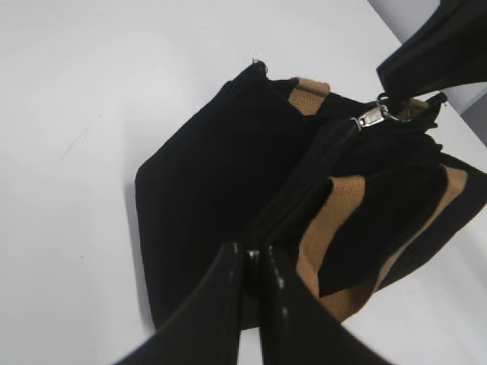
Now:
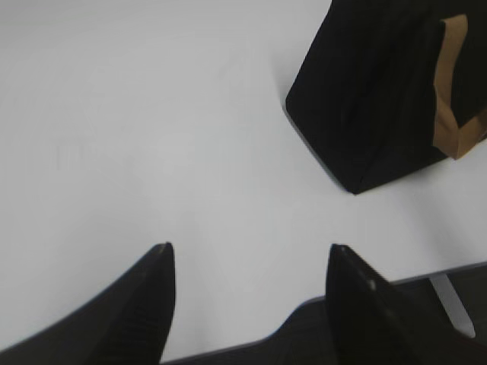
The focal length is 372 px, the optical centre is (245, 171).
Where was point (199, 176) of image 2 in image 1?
out of view
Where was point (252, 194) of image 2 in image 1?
out of view
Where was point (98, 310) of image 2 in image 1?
on the gripper
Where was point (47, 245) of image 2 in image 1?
out of view
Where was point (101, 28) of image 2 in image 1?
out of view
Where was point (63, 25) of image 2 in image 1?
out of view
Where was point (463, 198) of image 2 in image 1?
hidden
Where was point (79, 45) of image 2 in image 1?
out of view
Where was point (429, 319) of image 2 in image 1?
on the gripper
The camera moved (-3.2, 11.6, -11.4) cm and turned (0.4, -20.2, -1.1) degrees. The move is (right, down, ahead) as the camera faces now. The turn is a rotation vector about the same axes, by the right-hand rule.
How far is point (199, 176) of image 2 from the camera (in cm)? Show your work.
Same point in image 1: out of view, so can't triangulate
Estimated depth ~ 36.7 cm
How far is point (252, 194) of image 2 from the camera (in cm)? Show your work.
Same point in image 1: out of view, so can't triangulate
Estimated depth ~ 35.9 cm
